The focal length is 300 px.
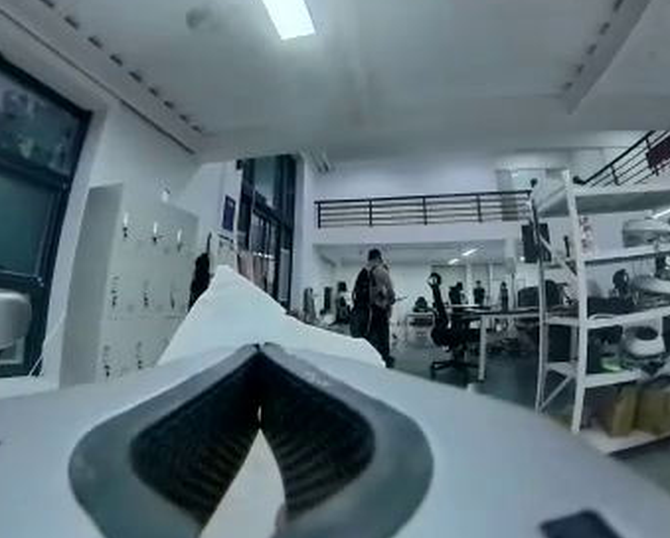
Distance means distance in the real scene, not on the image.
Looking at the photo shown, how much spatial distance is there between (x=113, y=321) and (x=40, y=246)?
888 mm

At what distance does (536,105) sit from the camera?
2.256 meters

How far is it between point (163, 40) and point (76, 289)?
1827mm

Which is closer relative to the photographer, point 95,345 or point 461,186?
point 95,345

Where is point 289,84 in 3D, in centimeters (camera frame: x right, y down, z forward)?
(-31.1, -144.3, 203.2)

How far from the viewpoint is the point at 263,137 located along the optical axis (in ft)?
8.812

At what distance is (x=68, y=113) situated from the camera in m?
1.529

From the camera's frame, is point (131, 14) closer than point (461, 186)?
Yes

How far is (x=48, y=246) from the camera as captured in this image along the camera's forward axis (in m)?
1.557

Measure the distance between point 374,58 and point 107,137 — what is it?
2.117 meters

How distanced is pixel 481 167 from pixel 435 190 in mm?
901

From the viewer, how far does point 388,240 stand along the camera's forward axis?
4.969 meters

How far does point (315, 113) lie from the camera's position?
8.125 ft

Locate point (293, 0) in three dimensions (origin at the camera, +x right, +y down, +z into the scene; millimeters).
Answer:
(-129, -1180, 989)

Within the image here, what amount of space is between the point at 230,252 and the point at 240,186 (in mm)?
1206

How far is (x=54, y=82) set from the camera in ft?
4.073

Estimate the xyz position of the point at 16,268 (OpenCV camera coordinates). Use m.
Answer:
(-2.139, 0.129, 1.363)

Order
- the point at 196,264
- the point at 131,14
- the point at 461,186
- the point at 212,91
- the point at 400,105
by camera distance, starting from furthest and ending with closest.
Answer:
the point at 461,186
the point at 196,264
the point at 400,105
the point at 212,91
the point at 131,14

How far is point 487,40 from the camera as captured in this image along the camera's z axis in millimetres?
1604

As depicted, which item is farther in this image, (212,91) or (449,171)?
(449,171)

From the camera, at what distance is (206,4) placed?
3.889ft

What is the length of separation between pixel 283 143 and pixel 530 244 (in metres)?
2.339

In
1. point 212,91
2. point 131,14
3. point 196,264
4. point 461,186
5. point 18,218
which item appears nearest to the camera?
point 131,14
